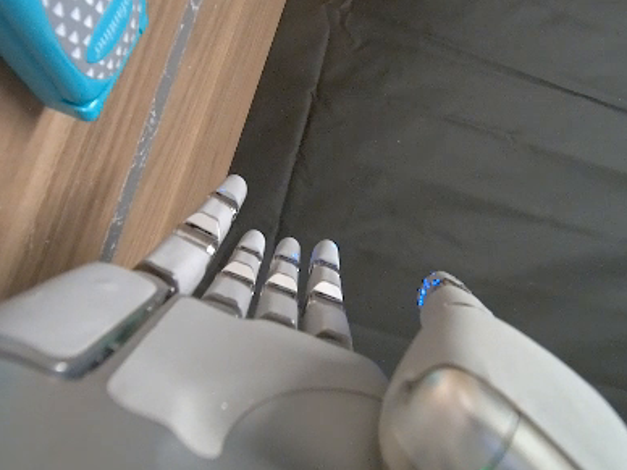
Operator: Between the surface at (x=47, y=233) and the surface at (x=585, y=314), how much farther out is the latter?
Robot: about 0.376 metres
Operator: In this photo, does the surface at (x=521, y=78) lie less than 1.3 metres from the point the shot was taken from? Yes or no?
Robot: yes
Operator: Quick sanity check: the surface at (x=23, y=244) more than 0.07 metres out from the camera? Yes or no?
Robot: yes
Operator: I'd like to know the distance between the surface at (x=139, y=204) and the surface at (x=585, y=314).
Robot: about 0.611 metres
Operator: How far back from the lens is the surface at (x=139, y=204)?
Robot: about 0.254 metres
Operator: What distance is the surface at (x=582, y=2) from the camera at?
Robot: about 0.540 metres
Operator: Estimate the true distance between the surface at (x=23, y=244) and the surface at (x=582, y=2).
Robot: about 0.720 metres
